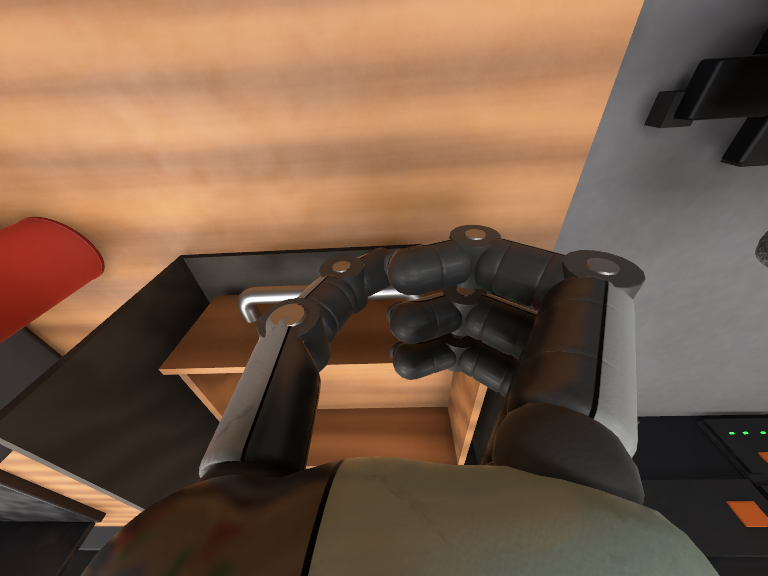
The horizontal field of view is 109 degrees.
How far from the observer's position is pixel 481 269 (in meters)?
0.08

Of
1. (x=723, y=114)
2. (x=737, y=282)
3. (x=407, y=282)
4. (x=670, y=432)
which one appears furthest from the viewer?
(x=670, y=432)

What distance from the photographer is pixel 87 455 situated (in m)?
0.16

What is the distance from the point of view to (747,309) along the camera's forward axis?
124.4cm

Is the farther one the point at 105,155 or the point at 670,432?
the point at 670,432

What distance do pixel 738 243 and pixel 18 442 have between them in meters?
1.79

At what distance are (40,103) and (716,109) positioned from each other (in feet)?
3.97

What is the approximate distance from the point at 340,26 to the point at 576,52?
132 millimetres

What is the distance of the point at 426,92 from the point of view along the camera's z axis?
6.51 inches

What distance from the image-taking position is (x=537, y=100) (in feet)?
0.55

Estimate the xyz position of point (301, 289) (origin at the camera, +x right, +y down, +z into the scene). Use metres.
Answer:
(-0.055, 0.001, 0.182)

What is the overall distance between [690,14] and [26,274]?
4.213ft

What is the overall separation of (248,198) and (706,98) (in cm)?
108.1

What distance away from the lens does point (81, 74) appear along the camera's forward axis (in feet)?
0.53

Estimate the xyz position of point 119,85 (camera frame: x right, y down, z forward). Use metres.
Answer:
(-0.160, -0.123, 0.165)

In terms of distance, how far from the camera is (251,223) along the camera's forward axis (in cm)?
21.9

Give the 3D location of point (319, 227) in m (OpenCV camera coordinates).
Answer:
(-0.052, -0.049, 0.221)

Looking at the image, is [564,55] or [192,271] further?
[192,271]

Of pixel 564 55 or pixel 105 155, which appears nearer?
pixel 564 55

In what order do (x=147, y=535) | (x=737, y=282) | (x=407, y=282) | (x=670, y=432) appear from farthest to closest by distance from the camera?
(x=670, y=432) → (x=737, y=282) → (x=407, y=282) → (x=147, y=535)

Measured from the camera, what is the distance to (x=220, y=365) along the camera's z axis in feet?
0.60

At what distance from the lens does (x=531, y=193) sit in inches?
7.94

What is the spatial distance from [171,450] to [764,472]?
2.76m
